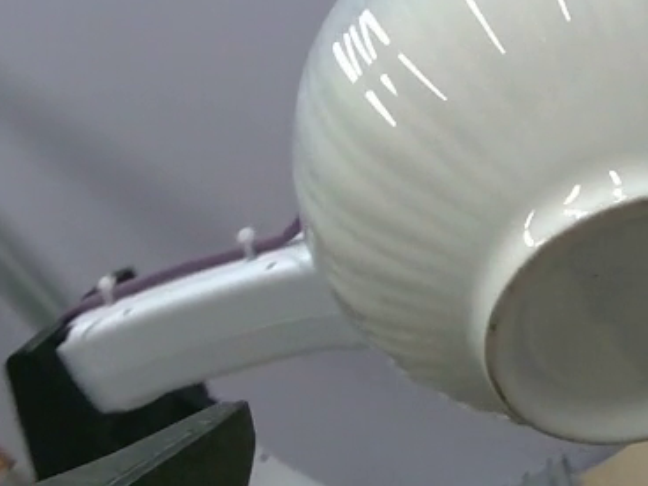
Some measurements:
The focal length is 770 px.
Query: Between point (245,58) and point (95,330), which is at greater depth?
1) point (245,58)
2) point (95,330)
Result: 1)
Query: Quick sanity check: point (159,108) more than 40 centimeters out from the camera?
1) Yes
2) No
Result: 1)
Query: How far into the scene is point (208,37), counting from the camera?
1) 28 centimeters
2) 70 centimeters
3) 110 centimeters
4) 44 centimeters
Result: 2)
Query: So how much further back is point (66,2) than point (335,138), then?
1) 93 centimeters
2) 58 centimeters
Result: 2)
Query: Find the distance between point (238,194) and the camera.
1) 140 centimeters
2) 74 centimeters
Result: 2)
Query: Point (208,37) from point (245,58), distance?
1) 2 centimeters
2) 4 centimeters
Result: 2)
